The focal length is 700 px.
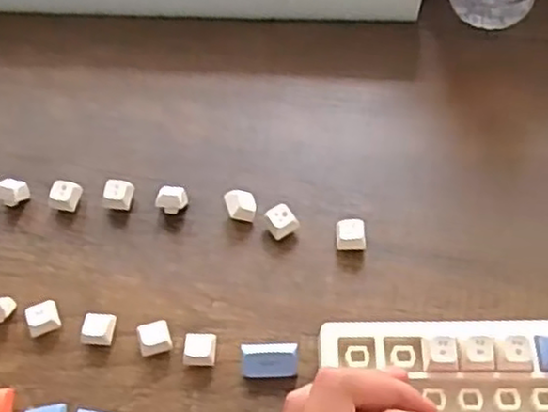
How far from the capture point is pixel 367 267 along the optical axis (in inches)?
17.16

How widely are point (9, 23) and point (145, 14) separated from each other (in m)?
0.12

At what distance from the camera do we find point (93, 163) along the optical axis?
491 millimetres

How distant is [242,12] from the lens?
55.1cm

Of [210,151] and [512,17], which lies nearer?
[210,151]

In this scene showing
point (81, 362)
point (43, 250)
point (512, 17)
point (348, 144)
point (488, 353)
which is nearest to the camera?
point (488, 353)

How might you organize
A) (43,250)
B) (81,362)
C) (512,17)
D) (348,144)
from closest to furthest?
(81,362)
(43,250)
(348,144)
(512,17)

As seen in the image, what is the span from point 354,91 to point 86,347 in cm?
26.5

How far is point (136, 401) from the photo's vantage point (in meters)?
0.39

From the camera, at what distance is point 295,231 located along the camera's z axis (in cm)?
45.0

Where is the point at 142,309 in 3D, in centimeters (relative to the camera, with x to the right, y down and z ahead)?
(-8.0, 6.3, 42.0)

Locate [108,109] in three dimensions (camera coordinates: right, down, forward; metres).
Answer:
(-0.124, -0.072, 0.523)

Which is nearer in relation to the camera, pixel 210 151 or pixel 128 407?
pixel 128 407

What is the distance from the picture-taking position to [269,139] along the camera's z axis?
49.7 cm

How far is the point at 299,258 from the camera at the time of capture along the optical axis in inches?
17.30

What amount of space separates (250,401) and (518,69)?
321 millimetres

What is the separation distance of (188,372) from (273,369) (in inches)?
2.00

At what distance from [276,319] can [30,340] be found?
148 mm

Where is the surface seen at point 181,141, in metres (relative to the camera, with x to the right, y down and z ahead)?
(-0.066, -0.046, 0.499)

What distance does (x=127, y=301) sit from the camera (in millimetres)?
425

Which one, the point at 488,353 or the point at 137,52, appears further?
the point at 137,52

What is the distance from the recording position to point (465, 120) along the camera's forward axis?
0.51 metres

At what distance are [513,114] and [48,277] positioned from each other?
13.41 inches
